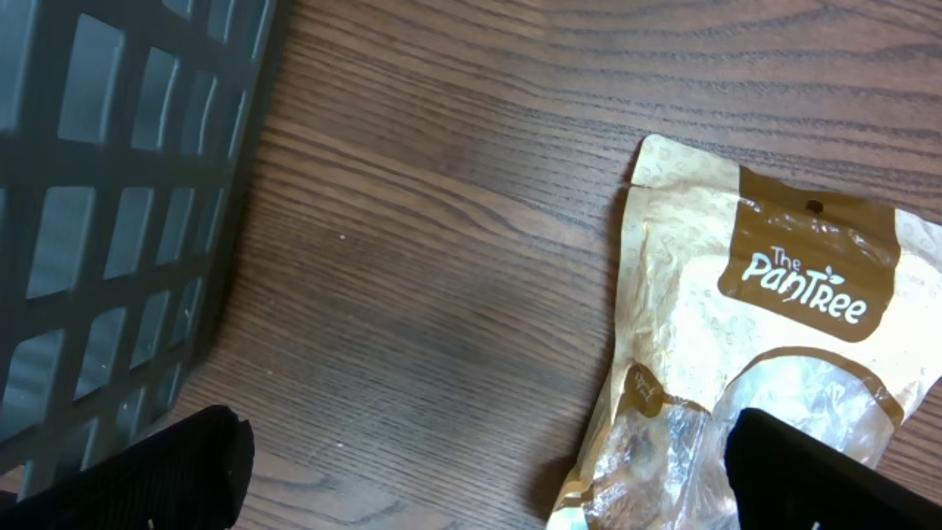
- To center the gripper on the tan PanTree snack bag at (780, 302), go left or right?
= right
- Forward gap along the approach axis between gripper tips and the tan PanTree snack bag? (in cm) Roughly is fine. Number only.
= 10
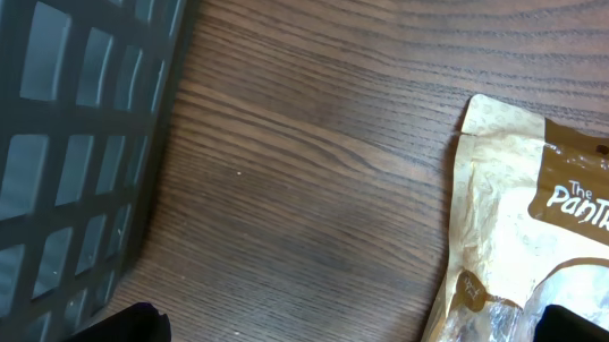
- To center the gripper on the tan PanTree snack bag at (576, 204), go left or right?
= right
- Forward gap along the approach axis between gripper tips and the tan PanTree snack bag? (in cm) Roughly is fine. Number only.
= 10
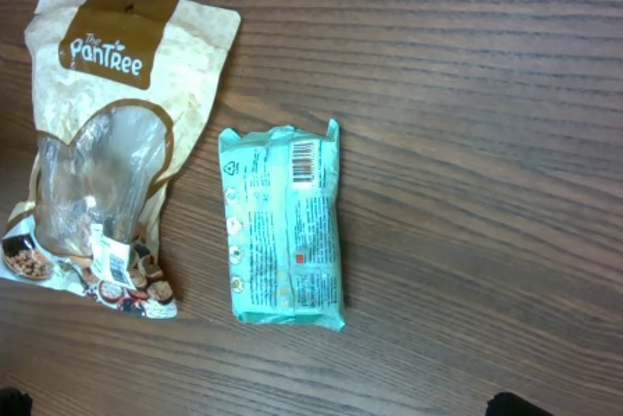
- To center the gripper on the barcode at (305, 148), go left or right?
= right
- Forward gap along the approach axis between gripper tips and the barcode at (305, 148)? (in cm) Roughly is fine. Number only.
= 20
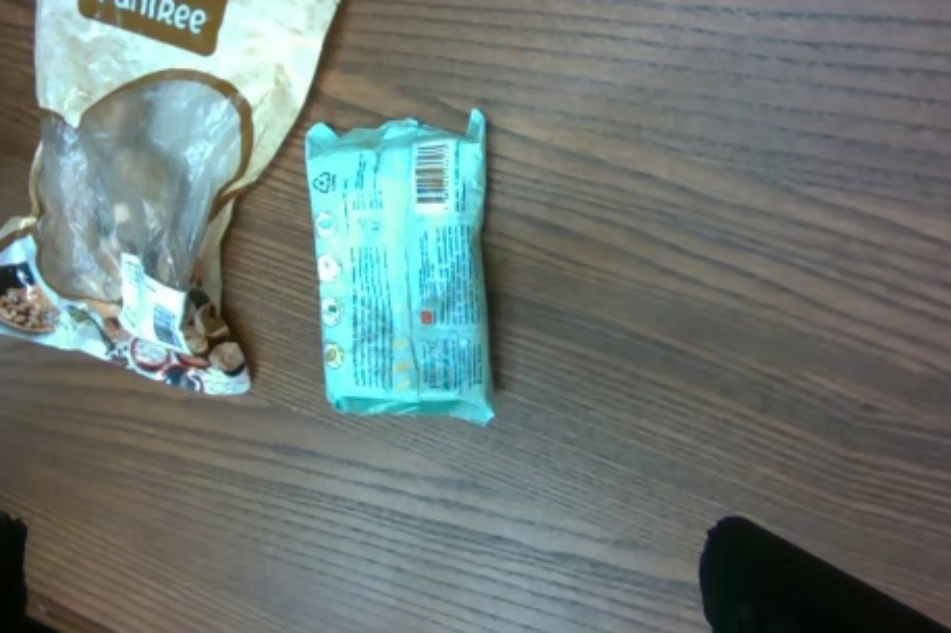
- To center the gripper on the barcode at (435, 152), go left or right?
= right
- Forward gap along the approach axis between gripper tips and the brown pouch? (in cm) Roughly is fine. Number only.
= 24
